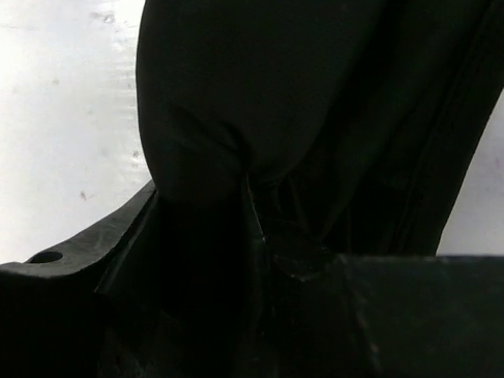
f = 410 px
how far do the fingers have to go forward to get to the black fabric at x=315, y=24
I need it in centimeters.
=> 1.7 cm
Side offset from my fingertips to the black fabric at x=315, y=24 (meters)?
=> right by 0.032 m
